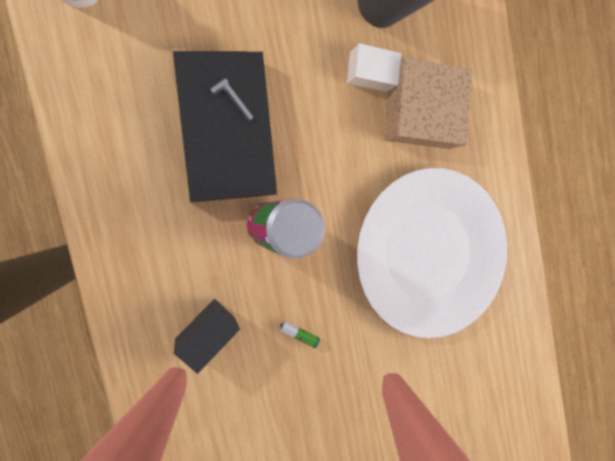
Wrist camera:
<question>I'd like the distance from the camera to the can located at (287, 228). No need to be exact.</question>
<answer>36 centimeters</answer>
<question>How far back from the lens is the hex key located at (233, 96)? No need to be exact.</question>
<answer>44 centimeters</answer>
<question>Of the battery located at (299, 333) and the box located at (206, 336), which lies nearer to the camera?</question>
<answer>The box</answer>
